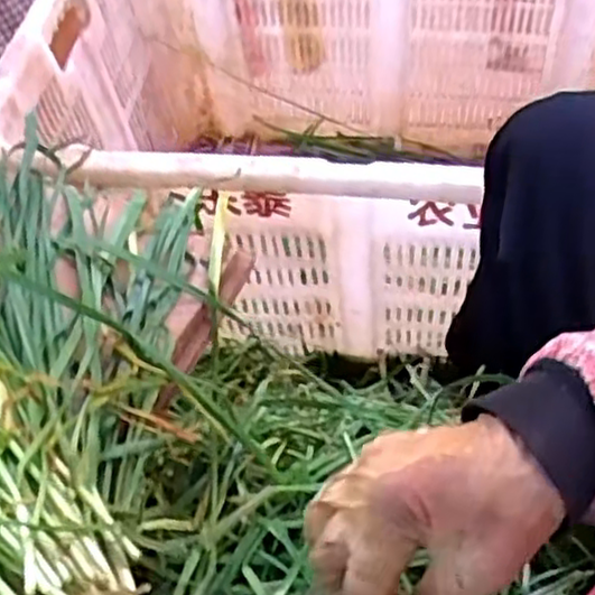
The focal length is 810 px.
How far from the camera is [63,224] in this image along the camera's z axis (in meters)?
0.575

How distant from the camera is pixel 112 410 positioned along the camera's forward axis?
47.2cm

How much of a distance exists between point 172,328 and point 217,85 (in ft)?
2.177

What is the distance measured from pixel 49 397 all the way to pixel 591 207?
1.159ft

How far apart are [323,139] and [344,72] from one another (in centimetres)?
11.3

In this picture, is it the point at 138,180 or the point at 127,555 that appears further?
the point at 138,180

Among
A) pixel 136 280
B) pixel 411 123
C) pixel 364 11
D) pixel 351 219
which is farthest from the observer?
pixel 411 123

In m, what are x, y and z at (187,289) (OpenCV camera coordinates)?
(-0.071, -0.005, 0.531)

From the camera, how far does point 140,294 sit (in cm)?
52.7

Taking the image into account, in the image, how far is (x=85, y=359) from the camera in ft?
1.637

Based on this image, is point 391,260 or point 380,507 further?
point 391,260

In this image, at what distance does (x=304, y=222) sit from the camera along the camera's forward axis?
0.715 m

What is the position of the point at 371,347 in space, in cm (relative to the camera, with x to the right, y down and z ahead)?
(8.1, 5.5, 86.5)

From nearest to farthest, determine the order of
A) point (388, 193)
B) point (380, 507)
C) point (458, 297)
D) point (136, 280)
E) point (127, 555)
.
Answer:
point (380, 507) → point (127, 555) → point (136, 280) → point (388, 193) → point (458, 297)

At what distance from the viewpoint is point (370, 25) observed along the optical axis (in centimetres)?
102.0

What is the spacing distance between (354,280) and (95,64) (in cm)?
38.7

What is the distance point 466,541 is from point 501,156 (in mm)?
301

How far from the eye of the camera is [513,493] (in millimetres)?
302

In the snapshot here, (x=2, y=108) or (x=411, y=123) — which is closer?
(x=2, y=108)

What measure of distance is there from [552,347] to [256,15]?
0.801 m

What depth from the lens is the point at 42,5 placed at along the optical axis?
2.604ft

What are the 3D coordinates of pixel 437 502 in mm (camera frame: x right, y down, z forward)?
(53, 77, 298)

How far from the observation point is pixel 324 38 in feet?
3.432
